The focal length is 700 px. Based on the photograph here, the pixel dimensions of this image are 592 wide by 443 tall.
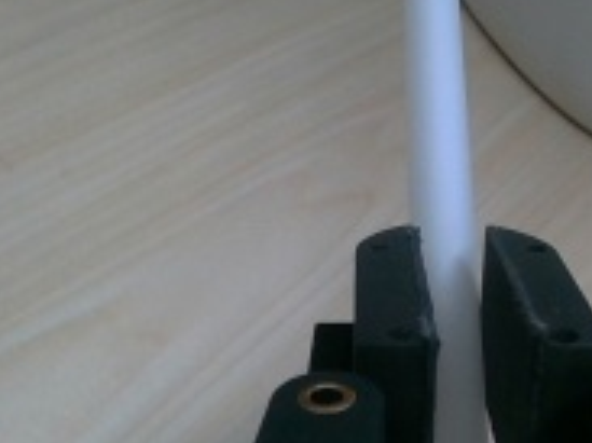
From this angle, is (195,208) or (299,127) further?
(299,127)

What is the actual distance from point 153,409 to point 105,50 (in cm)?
14.6

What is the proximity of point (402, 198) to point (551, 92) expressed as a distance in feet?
0.259

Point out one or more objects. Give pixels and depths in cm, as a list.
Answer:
- stick (435,95): 12.3 cm

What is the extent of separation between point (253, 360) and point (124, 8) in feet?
0.542

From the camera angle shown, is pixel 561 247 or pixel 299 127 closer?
pixel 561 247

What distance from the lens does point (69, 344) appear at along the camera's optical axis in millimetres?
194

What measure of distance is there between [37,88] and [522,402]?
223 mm

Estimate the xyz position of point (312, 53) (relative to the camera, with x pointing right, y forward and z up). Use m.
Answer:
(0.007, 0.279, 0.066)

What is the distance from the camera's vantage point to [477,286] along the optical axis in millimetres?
100

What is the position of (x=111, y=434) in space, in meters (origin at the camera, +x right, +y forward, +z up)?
(-0.044, 0.178, -0.053)

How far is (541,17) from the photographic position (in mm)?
251

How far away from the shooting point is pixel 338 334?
0.305ft

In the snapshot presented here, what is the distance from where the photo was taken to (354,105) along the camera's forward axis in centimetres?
26.1

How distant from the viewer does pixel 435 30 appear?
0.136m

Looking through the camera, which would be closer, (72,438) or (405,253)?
(405,253)

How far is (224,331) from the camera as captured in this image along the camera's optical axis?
0.198 m

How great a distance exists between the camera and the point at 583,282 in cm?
21.4
